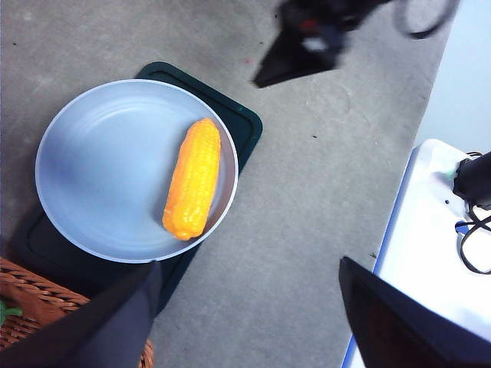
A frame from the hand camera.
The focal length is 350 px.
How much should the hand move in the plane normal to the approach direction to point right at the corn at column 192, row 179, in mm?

Go 61 mm left and 50 mm down.

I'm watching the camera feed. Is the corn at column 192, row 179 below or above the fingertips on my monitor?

The corn at column 192, row 179 appears above the fingertips in the picture.

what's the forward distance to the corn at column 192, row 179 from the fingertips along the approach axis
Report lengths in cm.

The corn at column 192, row 179: 23.4 cm.

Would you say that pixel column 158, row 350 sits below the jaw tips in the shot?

Yes.

